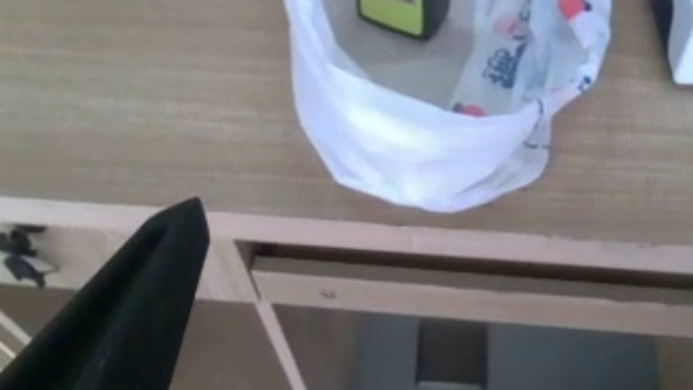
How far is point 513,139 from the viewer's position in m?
0.367

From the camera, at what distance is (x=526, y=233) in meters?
0.396

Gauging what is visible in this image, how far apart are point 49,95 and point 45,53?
44 mm

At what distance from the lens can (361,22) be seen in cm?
51.4

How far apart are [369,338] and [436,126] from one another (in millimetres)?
834

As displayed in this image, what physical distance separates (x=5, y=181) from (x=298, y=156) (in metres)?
0.179

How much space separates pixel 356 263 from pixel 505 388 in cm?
64.3

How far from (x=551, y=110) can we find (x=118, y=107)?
0.924 feet

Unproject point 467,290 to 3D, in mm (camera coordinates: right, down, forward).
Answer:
(84, 68, 483)

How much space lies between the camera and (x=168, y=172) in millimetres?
443

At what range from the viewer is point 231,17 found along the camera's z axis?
1.737ft

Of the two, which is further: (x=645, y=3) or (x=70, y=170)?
(x=645, y=3)

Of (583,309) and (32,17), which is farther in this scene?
(32,17)

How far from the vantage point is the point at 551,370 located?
1.067 metres

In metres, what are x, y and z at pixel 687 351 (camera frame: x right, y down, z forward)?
(0.472, 0.217, 0.923)

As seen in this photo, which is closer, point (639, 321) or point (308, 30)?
point (308, 30)

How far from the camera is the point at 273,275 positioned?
1.678 ft

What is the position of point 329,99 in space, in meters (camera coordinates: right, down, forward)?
(-0.008, -0.046, 0.357)

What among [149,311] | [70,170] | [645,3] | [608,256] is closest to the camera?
[149,311]

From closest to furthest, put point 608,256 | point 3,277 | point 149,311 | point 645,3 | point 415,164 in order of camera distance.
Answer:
point 149,311 → point 415,164 → point 608,256 → point 645,3 → point 3,277

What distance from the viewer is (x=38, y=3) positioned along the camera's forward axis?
1.818 feet

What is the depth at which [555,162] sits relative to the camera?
0.429 metres

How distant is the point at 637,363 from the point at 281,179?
2.786 ft
